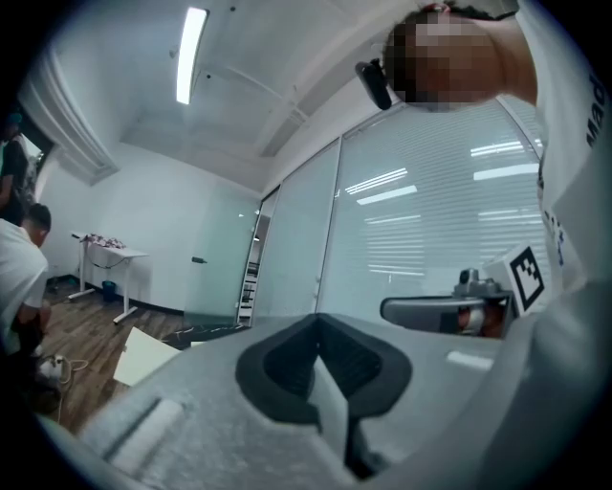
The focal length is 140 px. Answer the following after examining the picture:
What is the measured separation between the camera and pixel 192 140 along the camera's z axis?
1.79 meters

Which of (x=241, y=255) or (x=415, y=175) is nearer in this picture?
(x=415, y=175)

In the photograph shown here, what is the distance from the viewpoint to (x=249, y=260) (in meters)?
2.37

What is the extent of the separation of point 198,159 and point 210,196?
758 mm

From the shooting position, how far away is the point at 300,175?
1.46m

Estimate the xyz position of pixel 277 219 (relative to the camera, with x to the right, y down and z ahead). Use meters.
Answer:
(-0.383, -0.275, 1.621)

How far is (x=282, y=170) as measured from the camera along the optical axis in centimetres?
199.8

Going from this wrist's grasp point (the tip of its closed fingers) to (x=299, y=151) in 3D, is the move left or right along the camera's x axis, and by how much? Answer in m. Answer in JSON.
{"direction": "left", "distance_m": 0.154}

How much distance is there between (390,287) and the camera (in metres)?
0.52

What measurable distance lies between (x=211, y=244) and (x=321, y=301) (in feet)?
6.55

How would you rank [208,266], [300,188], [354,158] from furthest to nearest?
1. [208,266]
2. [300,188]
3. [354,158]

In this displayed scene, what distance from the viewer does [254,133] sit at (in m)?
2.18

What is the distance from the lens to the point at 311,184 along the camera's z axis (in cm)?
122.2

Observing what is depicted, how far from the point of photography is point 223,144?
213.7 centimetres

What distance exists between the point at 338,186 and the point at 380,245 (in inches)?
20.45

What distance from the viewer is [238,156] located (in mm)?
2334

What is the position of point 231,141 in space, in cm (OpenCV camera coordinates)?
(-153.2, -198.2, 223.9)

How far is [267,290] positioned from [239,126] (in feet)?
9.08

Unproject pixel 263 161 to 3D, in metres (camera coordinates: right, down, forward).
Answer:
(-0.978, -1.691, 2.649)

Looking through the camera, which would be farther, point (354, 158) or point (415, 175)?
point (354, 158)

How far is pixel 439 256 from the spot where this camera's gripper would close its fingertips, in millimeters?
539

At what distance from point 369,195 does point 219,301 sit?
8.124 feet

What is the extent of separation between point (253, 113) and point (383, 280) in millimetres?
2812

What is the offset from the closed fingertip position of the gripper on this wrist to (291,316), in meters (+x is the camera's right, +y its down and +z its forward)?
(-0.148, 0.460, 0.836)

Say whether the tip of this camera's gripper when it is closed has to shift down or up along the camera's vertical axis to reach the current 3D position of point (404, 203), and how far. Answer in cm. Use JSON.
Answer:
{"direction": "up", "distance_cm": 23.1}

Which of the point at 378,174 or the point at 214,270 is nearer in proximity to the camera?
the point at 378,174

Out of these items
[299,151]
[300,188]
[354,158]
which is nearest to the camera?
[354,158]
